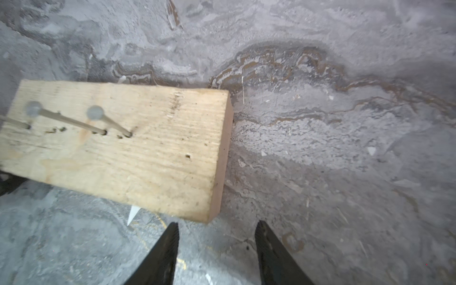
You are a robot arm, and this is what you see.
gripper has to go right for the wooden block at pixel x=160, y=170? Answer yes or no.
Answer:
No
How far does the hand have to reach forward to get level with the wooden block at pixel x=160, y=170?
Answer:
21 millimeters
